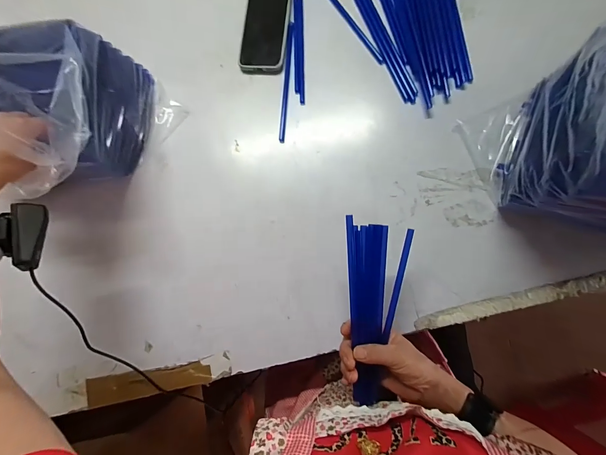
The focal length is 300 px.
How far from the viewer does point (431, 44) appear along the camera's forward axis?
48.8 centimetres

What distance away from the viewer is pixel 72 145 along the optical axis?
1.262 feet

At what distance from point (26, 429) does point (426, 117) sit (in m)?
0.586

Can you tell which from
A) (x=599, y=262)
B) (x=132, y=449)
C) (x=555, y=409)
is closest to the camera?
(x=599, y=262)

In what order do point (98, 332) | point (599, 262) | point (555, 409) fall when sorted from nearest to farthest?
point (599, 262) < point (98, 332) < point (555, 409)

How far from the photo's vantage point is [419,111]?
483mm

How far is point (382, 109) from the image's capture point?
49.4 centimetres

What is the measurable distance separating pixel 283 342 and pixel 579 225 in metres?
0.440

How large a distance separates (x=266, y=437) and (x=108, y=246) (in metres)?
0.398

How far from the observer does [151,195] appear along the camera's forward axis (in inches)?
19.98

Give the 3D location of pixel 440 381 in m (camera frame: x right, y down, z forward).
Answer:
(0.164, 0.183, 0.347)

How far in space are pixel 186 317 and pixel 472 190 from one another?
0.484 meters

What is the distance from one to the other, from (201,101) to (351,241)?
0.380 m

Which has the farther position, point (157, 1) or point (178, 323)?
point (157, 1)

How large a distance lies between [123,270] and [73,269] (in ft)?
0.239

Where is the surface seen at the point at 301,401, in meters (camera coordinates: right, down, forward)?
(-0.002, 0.303, 0.513)

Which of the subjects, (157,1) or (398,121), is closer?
(398,121)

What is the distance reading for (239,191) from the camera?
0.504m

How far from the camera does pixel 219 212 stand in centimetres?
50.1

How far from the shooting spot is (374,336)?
0.355 metres

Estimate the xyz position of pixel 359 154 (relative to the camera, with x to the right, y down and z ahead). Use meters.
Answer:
(0.091, -0.117, 0.485)

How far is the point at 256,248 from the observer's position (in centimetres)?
48.3

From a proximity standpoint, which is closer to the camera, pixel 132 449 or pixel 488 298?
pixel 488 298
